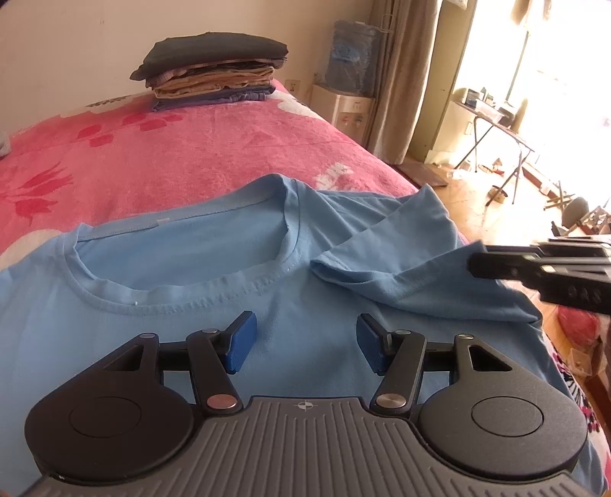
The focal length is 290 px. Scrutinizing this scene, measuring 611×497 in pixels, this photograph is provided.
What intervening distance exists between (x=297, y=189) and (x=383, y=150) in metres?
1.42

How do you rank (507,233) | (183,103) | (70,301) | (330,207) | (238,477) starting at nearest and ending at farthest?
1. (238,477)
2. (70,301)
3. (330,207)
4. (183,103)
5. (507,233)

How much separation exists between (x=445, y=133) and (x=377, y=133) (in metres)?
0.52

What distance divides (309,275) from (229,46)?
47.4 centimetres

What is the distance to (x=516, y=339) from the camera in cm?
17.2

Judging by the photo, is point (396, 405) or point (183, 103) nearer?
point (396, 405)

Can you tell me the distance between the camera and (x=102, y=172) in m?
0.27

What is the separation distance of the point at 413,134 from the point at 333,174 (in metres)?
1.60

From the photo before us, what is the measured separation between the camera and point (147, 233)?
20.2 centimetres

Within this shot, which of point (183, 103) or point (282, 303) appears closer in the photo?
point (282, 303)

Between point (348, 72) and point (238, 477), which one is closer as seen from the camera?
point (238, 477)

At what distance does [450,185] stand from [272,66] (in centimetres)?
144.8

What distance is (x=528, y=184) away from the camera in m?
1.98

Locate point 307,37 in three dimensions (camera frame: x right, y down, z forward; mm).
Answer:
(11, -1128, 1199)

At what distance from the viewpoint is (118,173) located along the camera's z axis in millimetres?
272

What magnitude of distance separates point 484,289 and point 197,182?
273 mm

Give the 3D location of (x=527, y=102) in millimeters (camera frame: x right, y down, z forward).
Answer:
(1253, -843, 1081)

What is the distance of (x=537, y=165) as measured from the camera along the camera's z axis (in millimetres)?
1966

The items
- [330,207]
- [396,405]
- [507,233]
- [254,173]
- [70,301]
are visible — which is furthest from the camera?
[507,233]

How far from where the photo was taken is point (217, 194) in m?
0.26

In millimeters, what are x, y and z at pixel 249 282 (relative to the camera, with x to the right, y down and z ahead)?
(-36, 20, 183)

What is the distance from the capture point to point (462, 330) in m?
0.18

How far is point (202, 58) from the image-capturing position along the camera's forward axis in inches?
15.30
